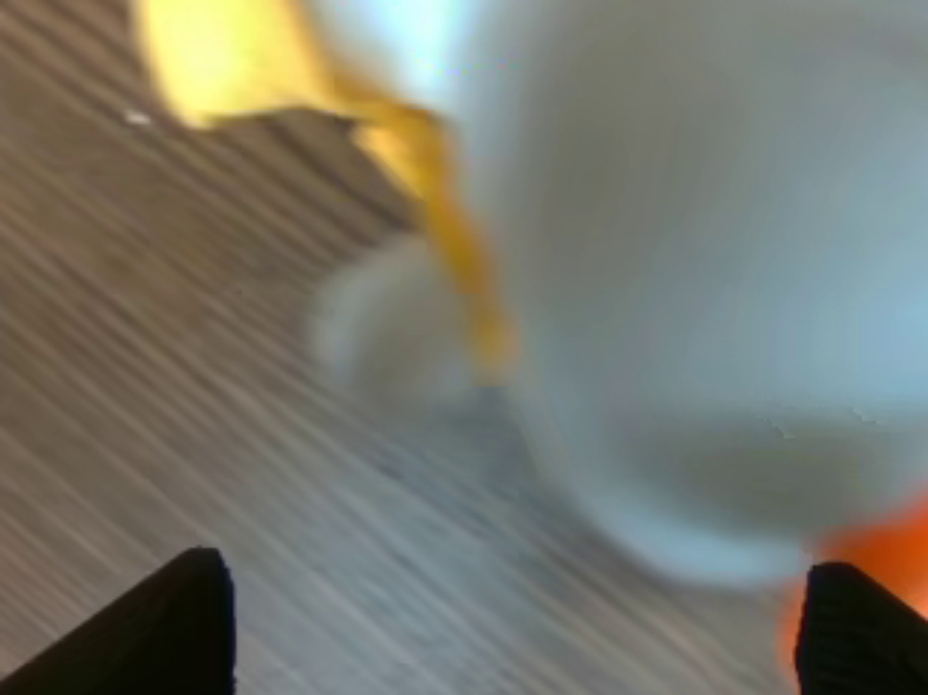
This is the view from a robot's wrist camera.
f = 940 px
To line the gripper up with the white plush toy, it needs to move 2 centimeters right.
The end-effector-frame vertical offset from the gripper line to the white plush toy comes out to 4 centimeters up.
